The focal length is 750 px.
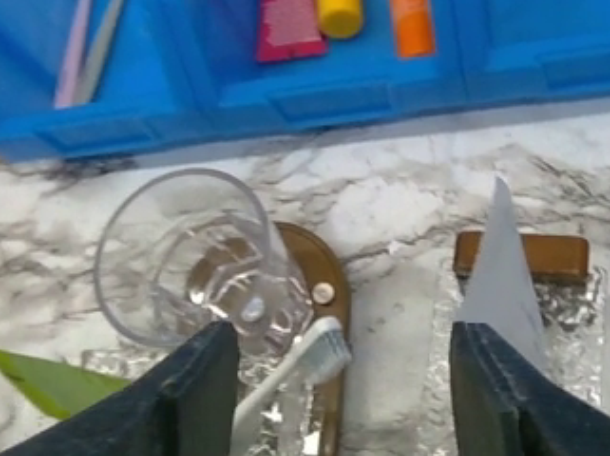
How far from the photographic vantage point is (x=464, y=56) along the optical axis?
38.9 centimetres

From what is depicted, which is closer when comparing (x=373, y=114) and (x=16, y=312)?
(x=373, y=114)

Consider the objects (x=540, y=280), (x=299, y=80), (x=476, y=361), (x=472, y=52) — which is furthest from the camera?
(x=299, y=80)

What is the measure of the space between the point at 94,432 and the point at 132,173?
430mm

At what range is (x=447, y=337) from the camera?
39.2 centimetres

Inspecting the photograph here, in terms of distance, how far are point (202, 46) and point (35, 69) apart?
163mm

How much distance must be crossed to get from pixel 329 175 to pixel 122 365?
0.548 feet

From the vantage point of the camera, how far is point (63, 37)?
559mm

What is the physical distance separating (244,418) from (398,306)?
0.455 feet

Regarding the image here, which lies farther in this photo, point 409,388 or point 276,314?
point 409,388

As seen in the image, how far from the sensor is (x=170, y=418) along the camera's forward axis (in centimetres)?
9.8

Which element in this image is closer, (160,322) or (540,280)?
(540,280)

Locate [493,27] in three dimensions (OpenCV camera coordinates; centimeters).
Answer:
(11.8, -12.5, 46.1)

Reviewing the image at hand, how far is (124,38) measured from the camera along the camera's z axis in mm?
553

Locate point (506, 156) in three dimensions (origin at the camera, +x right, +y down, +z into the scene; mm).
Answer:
(117, -41, 427)

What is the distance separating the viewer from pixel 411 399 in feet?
1.278

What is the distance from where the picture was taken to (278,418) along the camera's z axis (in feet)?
0.992

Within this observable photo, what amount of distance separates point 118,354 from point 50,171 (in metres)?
0.150

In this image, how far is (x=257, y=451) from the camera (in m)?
0.301

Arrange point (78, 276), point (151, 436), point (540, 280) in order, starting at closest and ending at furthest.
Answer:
1. point (151, 436)
2. point (540, 280)
3. point (78, 276)

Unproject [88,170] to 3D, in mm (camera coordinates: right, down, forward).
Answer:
(-145, -39, 521)

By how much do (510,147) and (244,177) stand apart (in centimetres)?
16.6

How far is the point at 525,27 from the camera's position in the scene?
45.4 cm
